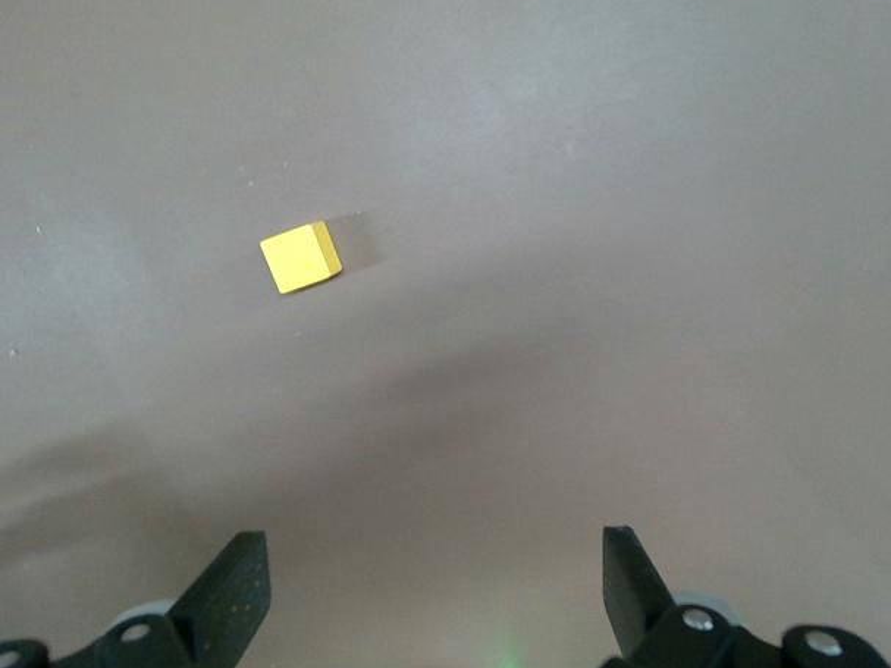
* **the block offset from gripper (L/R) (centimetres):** left 13.8
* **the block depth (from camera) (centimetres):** 50.2
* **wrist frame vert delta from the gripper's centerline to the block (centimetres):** up 8.6
